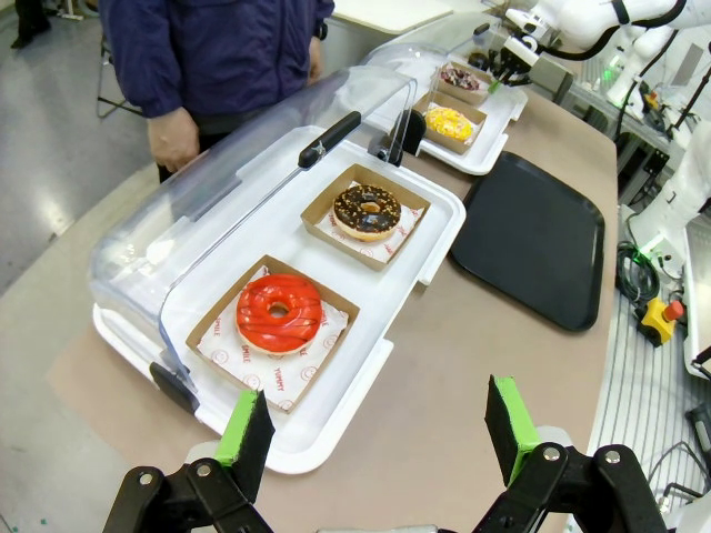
distance camera the spot at x=191, y=479
Report lengths in inches. Leave out the unit.
3.5

Next, the distance between the black tray at pixel x=533, y=239 and the red donut at pixel x=277, y=314. Report lengths in inches. Leave out the unit.
17.1

Which object lies further away from the lens, the red donut at pixel x=277, y=314 or the black tray at pixel x=533, y=239?
black tray

is the camera less than 30 inches away from the spot at x=344, y=297
Yep.

Checking: how far is the spot at x=372, y=325 from my camera right now, in inches? Leave out the unit.
18.2

What distance is the spot at x=243, y=77 from the camera at, in inches? Leave out the unit.
23.8

